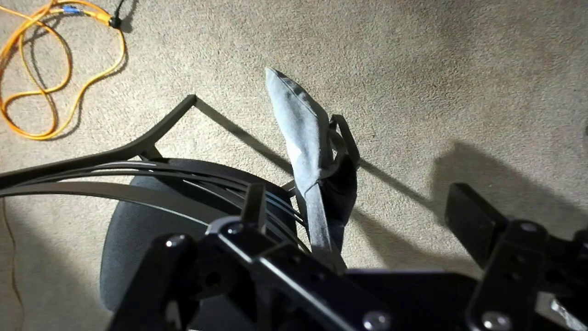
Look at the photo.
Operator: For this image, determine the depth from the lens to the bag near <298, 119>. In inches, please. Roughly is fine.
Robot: About 27 in
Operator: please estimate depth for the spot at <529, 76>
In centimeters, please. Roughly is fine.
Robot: About 115 cm
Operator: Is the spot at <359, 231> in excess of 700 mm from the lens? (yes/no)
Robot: Yes
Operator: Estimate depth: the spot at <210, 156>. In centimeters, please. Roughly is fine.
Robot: About 123 cm
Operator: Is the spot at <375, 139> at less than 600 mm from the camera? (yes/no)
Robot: No
